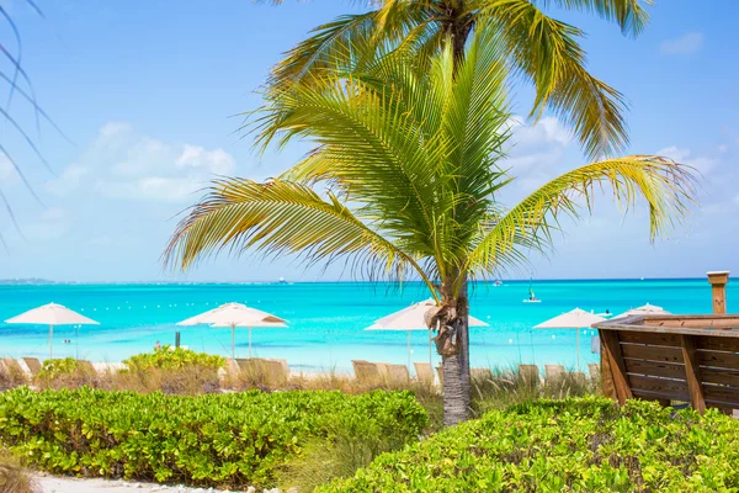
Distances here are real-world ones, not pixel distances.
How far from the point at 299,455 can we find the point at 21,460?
9.51 ft

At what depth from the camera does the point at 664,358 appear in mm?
6844

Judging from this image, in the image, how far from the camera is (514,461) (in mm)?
3945

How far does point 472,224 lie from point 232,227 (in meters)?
2.37

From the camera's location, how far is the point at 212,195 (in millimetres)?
6738

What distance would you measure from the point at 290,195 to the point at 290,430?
2172 millimetres

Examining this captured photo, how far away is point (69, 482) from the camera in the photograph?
262 inches

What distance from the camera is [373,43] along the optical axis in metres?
10.5

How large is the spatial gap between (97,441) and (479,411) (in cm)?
444

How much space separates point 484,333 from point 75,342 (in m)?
22.8

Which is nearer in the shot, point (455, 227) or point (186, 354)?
point (455, 227)

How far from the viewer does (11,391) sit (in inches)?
307

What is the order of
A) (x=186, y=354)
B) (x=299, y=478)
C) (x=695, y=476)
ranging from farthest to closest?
(x=186, y=354) → (x=299, y=478) → (x=695, y=476)

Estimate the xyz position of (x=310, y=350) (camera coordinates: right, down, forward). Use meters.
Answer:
(-2.90, 5.16, 34.91)

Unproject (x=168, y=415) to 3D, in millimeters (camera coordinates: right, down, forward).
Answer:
(-1897, 1595, 6629)

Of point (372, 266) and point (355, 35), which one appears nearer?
point (372, 266)

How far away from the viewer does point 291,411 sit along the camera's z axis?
6.71m

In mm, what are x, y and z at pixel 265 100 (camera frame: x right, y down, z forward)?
(-1016, -1425, 6871)

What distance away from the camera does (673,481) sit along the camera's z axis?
3.26 metres

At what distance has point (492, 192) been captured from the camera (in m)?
7.10

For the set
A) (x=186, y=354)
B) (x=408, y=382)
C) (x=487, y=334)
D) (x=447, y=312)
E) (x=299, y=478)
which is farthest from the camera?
(x=487, y=334)

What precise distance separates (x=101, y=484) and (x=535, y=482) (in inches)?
187

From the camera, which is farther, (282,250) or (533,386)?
(533,386)
